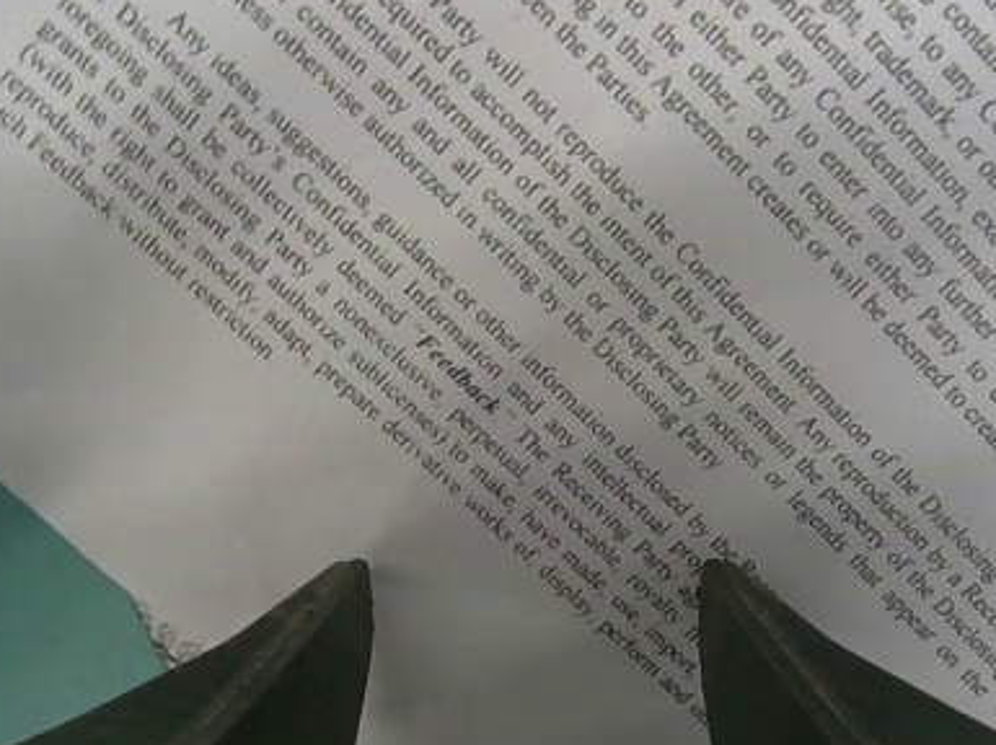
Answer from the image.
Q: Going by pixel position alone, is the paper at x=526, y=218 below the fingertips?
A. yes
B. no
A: B
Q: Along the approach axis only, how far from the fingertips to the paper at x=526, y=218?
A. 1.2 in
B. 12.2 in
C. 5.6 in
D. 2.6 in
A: A
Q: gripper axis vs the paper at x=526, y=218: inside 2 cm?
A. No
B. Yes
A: A
